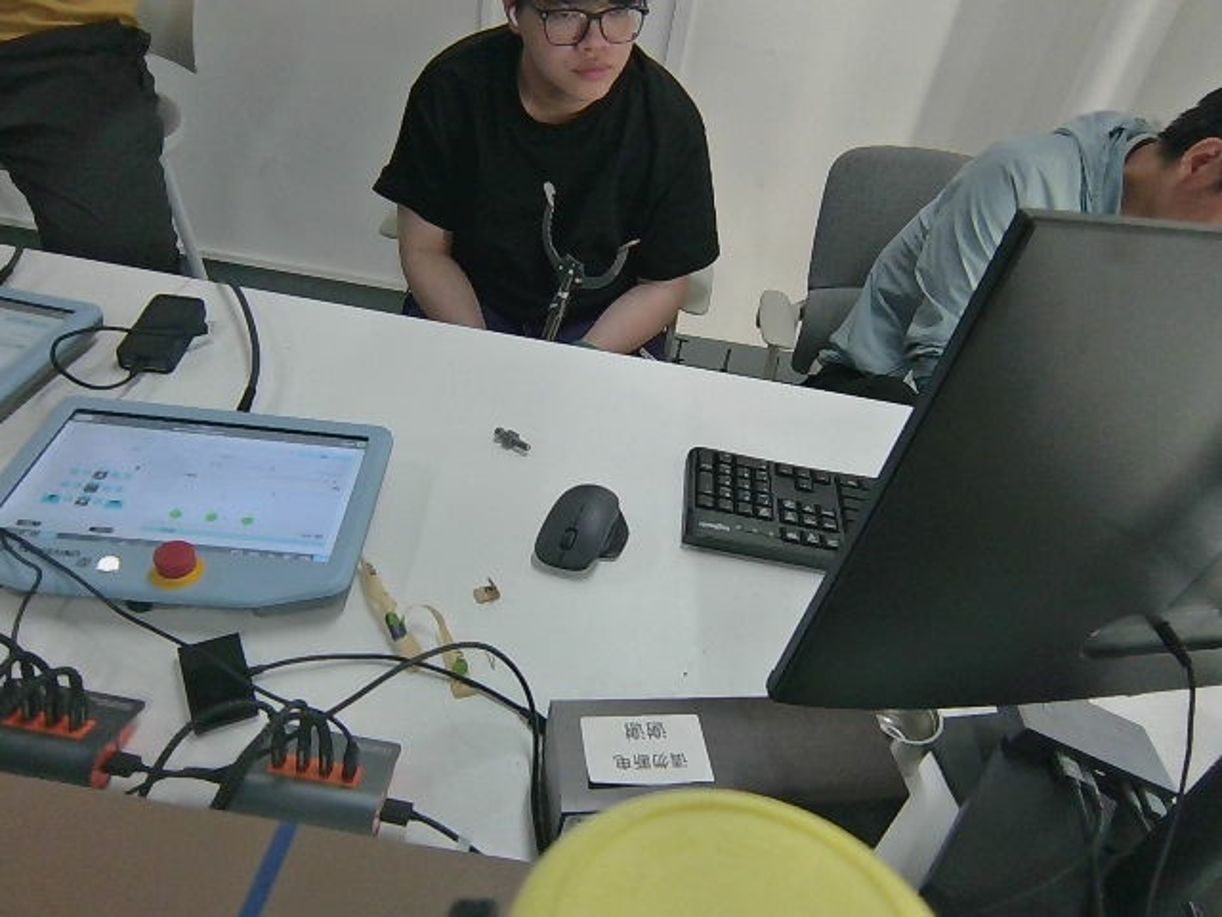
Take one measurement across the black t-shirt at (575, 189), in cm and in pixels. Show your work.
Physical span ~ 46.0 cm
Opposite edges: (447, 52), (660, 280)
Apparent span = sqrt((660 - 447)**2 + (280 - 52)**2) = 312 px
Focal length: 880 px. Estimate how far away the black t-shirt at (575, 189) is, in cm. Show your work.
Depth = focal length * physical span / apparent span = 880 * 46.0 / 312 = 129.7 cm
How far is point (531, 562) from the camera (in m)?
0.77
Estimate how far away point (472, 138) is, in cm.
128.9
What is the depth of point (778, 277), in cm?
232.9
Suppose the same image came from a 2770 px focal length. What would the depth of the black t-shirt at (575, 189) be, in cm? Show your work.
Depth = focal length * physical span / apparent span = 2770 * 46.0 / 312 = 408.4 cm
